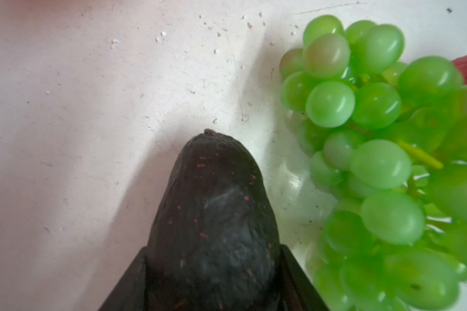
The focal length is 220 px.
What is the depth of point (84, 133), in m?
0.125
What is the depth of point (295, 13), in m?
0.136
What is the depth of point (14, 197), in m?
0.122
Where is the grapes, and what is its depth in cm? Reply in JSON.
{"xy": [398, 183], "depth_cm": 7.9}
